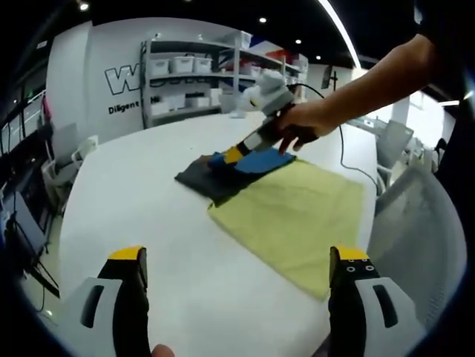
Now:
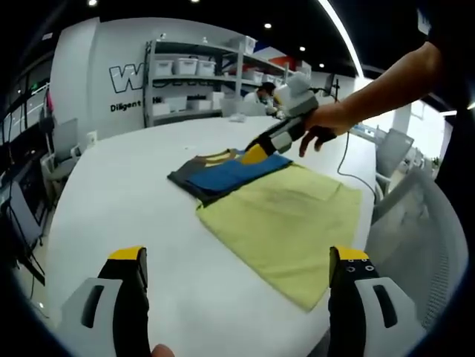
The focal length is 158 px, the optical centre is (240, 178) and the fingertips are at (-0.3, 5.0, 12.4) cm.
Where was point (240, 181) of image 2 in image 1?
[248, 179]
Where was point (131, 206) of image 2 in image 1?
[140, 210]
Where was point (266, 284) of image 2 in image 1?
[280, 278]
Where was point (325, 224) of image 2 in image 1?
[331, 219]
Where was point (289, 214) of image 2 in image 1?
[297, 210]
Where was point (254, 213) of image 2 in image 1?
[265, 210]
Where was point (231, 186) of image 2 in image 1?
[240, 184]
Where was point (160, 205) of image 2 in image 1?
[170, 207]
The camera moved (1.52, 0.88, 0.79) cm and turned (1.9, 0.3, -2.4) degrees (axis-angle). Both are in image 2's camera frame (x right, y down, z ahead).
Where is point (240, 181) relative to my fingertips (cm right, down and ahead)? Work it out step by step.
In image 1: (248, 179)
Lens distortion: small
Corrected for the turn = (248, 179) rotated by (-1.9, -0.3, 2.4) degrees = (247, 185)
Shift in x = 247 - 240 = 7 px, too small to triangulate
Depth: about 35.8 cm
Right of the camera: about 0.1 cm
Down from the camera: about 0.9 cm
Offset = (right, down, depth) - fingertips = (0.1, 0.9, 35.8) - (-0.3, 5.0, 12.4) = (0.4, -4.1, 23.4) cm
Would the fingertips close on that exact spot? no
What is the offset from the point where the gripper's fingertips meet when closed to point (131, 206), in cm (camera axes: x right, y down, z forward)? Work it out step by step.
In image 1: (140, 210)
Lens distortion: too large to triangulate
Depth: about 25.6 cm
Right of the camera: about -21.6 cm
Down from the camera: about 5.6 cm
Offset = (right, down, depth) - fingertips = (-21.6, 5.6, 25.6) - (-0.3, 5.0, 12.4) = (-21.3, 0.6, 13.2) cm
Would the fingertips close on that exact spot? no
